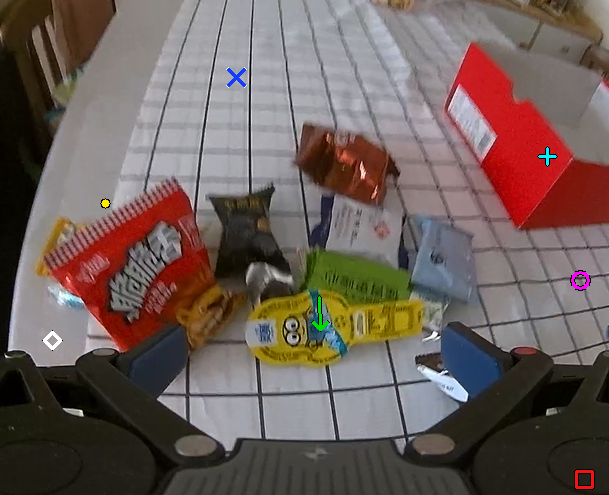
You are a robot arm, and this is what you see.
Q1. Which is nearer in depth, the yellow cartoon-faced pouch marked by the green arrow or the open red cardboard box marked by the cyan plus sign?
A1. yellow cartoon-faced pouch

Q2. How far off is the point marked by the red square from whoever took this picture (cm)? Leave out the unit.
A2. 4

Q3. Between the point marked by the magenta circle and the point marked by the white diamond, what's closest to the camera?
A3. point marked by the white diamond

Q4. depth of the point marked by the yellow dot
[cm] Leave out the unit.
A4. 32

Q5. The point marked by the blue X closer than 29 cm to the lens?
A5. no

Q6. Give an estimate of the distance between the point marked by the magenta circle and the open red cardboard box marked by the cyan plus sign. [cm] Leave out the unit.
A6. 14

